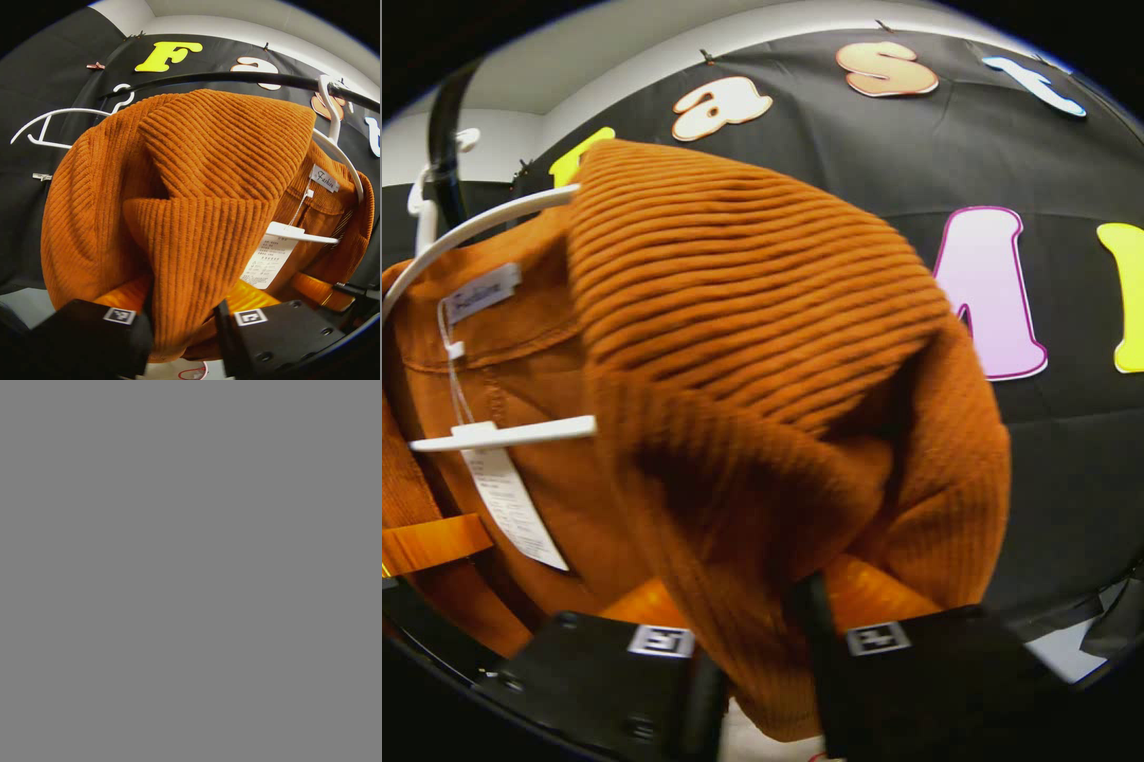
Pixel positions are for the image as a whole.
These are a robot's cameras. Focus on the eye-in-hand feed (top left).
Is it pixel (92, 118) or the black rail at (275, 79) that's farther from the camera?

It would be pixel (92, 118).

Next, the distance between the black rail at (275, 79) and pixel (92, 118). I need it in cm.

I'd say 85.8 centimetres.

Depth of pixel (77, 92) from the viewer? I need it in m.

Roughly 0.616 metres from the viewpoint.

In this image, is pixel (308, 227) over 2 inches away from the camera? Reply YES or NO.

YES

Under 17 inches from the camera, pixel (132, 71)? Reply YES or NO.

NO

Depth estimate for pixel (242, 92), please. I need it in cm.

Looks like 58.6 centimetres.

